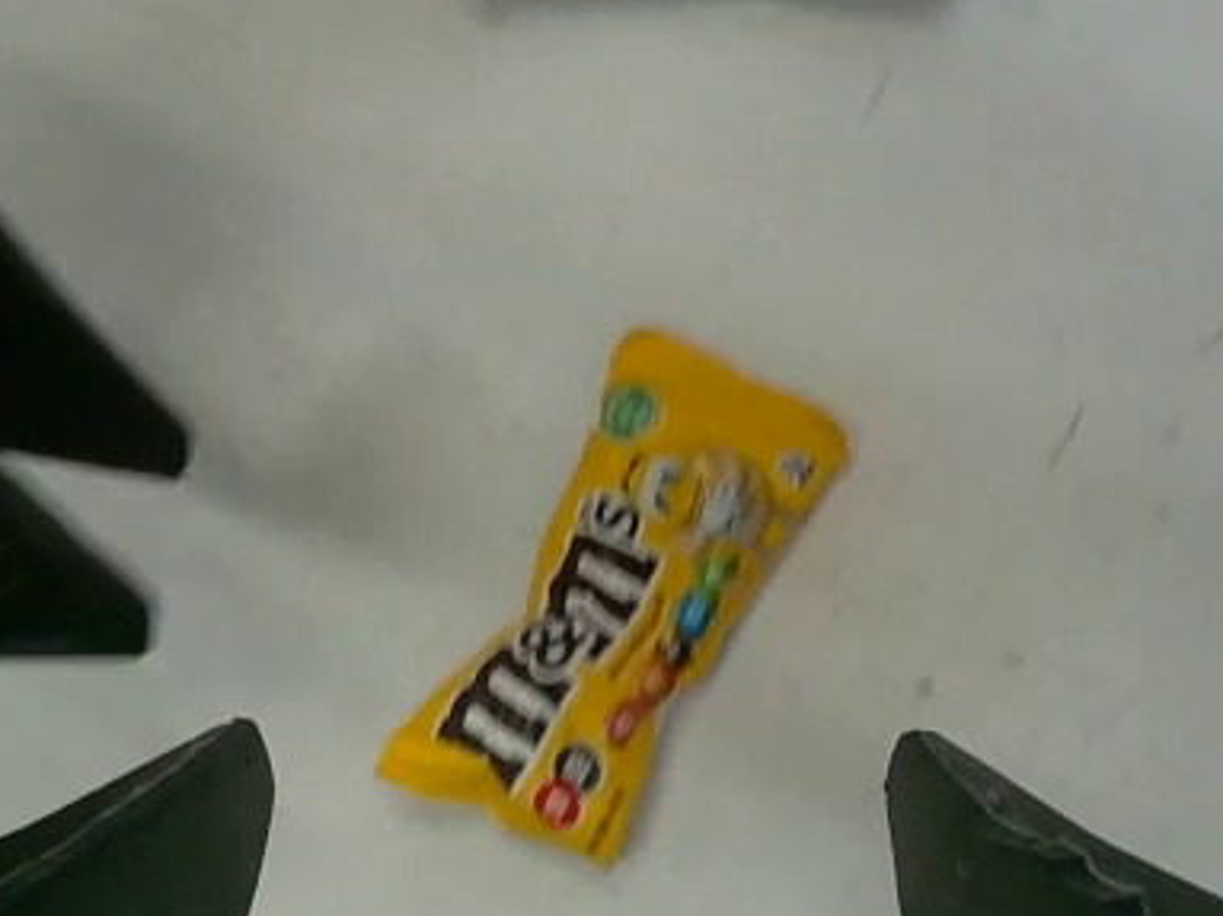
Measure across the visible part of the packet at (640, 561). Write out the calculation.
True size ≈ 12.3 cm
Endpoints: (496, 812), (747, 378)
Apparent size = √((747 - 496)² + (812 - 378)²) = 501 px
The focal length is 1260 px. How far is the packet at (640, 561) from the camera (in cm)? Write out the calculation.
Depth = focal length · true size / apparent size = 1260 · 12.3 / 501 = 30.9 cm
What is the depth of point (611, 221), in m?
0.34
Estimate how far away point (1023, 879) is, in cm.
10.1
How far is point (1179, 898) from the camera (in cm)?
9.4
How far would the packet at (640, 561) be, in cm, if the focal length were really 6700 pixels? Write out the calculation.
Depth = focal length · true size / apparent size = 6700 · 12.3 / 501 = 164.5 cm
